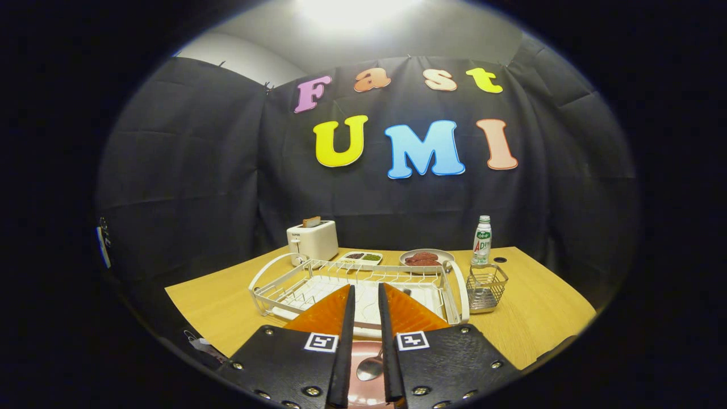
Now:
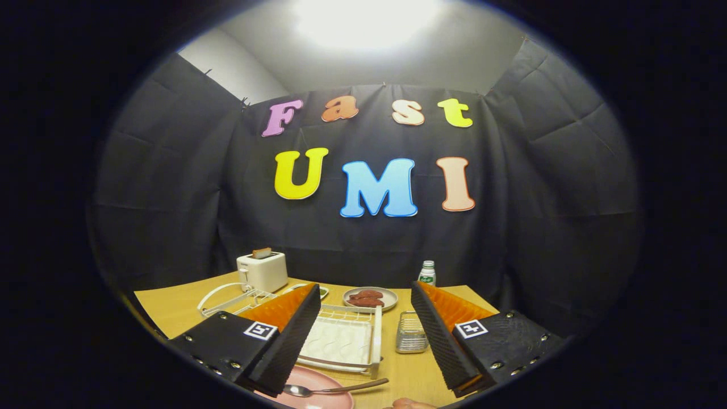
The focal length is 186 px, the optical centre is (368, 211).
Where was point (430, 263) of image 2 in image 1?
[486, 218]
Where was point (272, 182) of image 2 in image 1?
[313, 152]
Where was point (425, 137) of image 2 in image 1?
[460, 101]
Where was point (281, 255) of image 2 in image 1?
[332, 223]
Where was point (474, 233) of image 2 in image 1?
[520, 191]
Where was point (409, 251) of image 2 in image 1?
[460, 210]
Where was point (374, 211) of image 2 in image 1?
[422, 171]
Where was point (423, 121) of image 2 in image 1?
[456, 87]
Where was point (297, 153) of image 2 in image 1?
[336, 123]
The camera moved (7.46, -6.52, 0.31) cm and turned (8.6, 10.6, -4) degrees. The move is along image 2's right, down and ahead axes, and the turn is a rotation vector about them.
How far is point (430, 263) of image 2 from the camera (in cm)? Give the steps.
In image 1: (486, 218)
Lens distortion: too large to triangulate
Depth by eye ≈ 55.6 cm
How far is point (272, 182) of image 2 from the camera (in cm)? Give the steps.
In image 1: (313, 152)
Lens distortion: too large to triangulate
Depth by eye ≈ 87.5 cm
